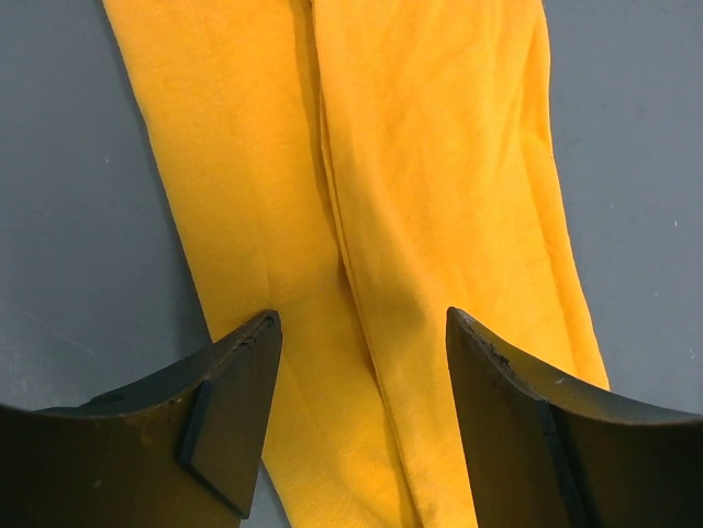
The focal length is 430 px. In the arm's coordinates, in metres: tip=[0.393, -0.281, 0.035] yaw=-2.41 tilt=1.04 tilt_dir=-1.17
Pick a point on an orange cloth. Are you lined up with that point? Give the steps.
Orange cloth: pixel (353, 149)
Going straight down, the gripper lands at: (347, 319)
Error right in the image ≈ -0.001 m
Error up in the image ≈ 0.062 m
Image right, in the arm's axes = (cos(yaw), sin(yaw)) = (cos(-2.41), sin(-2.41)) = (-0.744, -0.668)
Image up, in the arm's axes = (-sin(yaw), cos(yaw)) = (0.668, -0.744)
Move = error right × image right + error up × image up = -0.001 × (-0.744, -0.668) + 0.062 × (0.668, -0.744) = (0.042, -0.045) m
Target = tip + move = (0.393, -0.281) + (0.042, -0.045) = (0.435, -0.326) m
Distance to move = √(0.042² + (-0.045)²) = 0.062 m
Lined up (within 0.02 m)? 0.062 ≥ 0.02, so no
